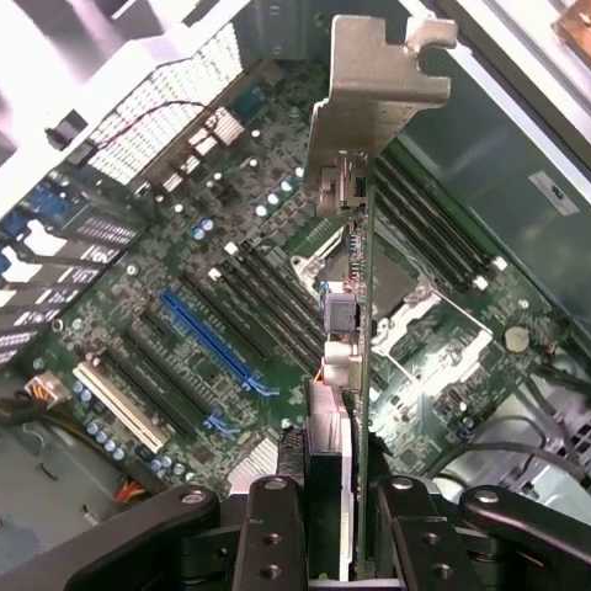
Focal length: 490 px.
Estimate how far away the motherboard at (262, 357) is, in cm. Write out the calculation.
Physical span ≈ 31.4 cm
Edges: (142, 483), (434, 181)
Span in pixels = √((434 − 142)² + (483 − 181)²) = 420 px
Distance from the camera = focal length × physical span ÷ span in pixels = 490 × 31.4 ÷ 420 = 36.6 cm
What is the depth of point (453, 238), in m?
0.37
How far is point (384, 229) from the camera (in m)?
0.37
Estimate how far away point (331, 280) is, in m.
0.37
